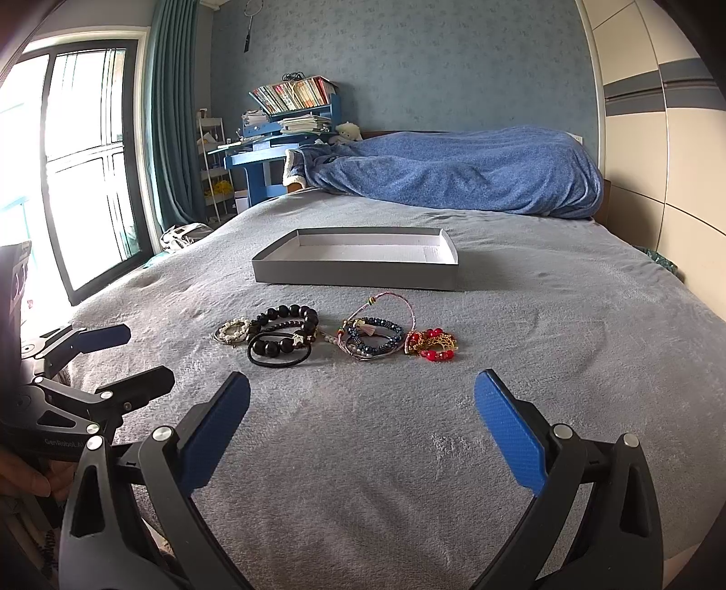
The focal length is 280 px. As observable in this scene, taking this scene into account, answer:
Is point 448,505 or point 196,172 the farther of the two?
point 196,172

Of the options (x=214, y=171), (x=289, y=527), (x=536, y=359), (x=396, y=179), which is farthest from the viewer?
(x=214, y=171)

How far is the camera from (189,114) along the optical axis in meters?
1.58

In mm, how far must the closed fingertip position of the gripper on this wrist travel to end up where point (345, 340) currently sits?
146

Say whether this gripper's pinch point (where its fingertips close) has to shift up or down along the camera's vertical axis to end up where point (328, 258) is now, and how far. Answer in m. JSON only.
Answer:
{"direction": "up", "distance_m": 0.106}

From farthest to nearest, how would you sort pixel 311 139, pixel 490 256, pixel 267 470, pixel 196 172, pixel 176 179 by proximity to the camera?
pixel 196 172 → pixel 176 179 → pixel 311 139 → pixel 490 256 → pixel 267 470

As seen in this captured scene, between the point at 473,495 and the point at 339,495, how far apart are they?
79 mm

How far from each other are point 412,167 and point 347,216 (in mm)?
485

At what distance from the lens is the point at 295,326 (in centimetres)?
30.5

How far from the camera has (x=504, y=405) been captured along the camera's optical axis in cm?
8.3

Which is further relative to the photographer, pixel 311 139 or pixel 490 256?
pixel 311 139

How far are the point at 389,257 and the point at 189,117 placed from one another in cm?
228.5

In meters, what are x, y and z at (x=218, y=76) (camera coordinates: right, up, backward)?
(-1.294, 2.032, -1.705)

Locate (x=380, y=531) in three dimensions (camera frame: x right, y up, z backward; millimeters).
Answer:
(11, -127, -112)

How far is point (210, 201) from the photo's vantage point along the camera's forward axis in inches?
81.13

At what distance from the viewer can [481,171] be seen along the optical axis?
98.6 cm

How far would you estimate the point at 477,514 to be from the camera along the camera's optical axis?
0.371 ft

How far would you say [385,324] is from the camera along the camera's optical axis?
29.6cm

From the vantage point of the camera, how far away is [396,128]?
1.66 m

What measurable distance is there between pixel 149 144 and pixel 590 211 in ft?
8.60

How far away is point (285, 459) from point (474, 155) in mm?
1258

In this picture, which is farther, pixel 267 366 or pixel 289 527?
pixel 267 366

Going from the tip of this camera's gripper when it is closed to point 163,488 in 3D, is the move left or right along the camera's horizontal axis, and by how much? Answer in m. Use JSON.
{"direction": "left", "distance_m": 0.047}

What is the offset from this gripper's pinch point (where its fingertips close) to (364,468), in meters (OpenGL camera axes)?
(0.002, -0.069, -0.021)

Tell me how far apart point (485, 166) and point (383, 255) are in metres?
0.83

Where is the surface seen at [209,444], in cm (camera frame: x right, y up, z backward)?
(-4.8, -4.6, -7.0)

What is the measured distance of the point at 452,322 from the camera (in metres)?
0.30
